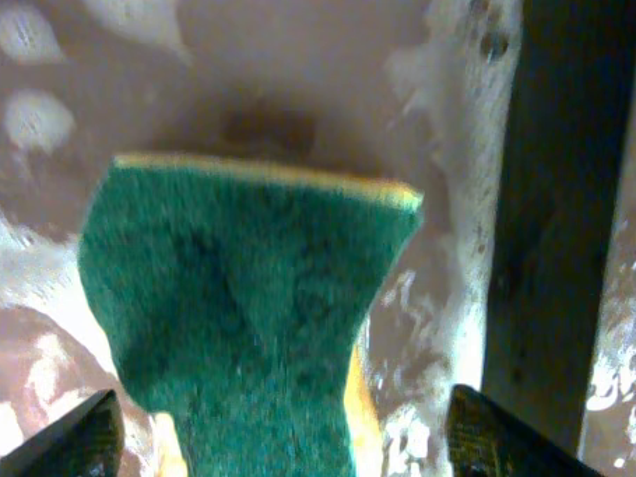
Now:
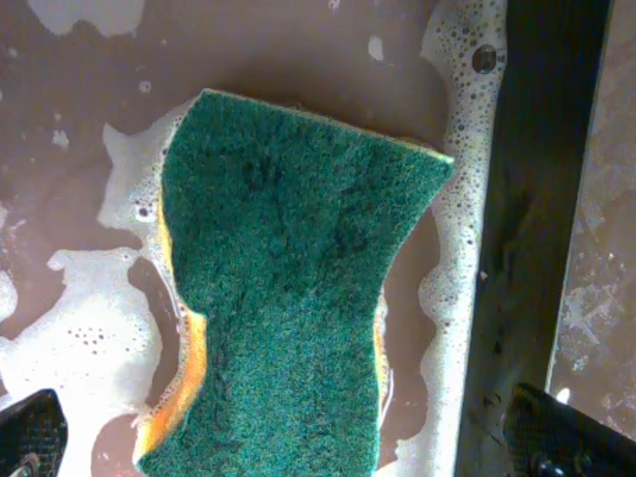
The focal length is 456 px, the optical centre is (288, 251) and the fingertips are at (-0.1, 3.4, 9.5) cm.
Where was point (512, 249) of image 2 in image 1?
[530, 260]
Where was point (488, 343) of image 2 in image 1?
[506, 371]
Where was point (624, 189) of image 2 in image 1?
out of view
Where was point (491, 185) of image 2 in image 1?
[504, 184]
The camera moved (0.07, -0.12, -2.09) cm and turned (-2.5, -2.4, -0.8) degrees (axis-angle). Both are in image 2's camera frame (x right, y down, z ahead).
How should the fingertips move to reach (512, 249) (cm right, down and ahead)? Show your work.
Match in image 1: (530, 260)
Lens distortion: small
With the camera's turn undone = (530, 260) rotated by (2.5, 2.4, 0.8) degrees = (555, 244)
Shift in x = 555 - 512 = 43 px
Pixels from centre = 555 - 288 = 267 px
Depth = (focal length * move right - pixels from centre * move ahead) / shift = (456 * 0.07 - 267 * (-2.09)) / 43 = (31.92 - (-558.03)) / 43 = 589.95 / 43 = 13.7 cm
Right of the camera = (x - centre x) * depth / focal length = (512 - 288) * 13.7 / 456 = 6.7 cm
Down from the camera = (y - centre y) * depth / focal length = (249 - 251) * 13.7 / 456 = -0.1 cm
Offset = (right, down, depth) - fingertips = (6.7, -0.1, 13.7) - (-0.1, 3.4, 9.5) = (6.8, -3.5, 4.2) cm
Between the fingers? no
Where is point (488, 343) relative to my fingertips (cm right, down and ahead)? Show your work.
Match in image 1: (506, 371)
Lens distortion: small
With the camera's turn undone = (506, 371) rotated by (2.5, 2.4, 0.8) degrees = (526, 355)
Shift in x = 526 - 488 = 38 px
Pixels from centre = 526 - 288 = 238 px
Depth = (focal length * move right - pixels from centre * move ahead) / shift = (456 * 0.07 - 238 * (-2.09)) / 38 = (31.92 - (-497.42)) / 38 = 529.34 / 38 = 13.9 cm
Right of the camera = (x - centre x) * depth / focal length = (488 - 288) * 13.9 / 456 = 6.1 cm
Down from the camera = (y - centre y) * depth / focal length = (343 - 251) * 13.9 / 456 = 2.8 cm
Offset = (right, down, depth) - fingertips = (6.1, 2.8, 13.9) - (-0.1, 3.4, 9.5) = (6.2, -0.6, 4.4) cm
Between the fingers? no
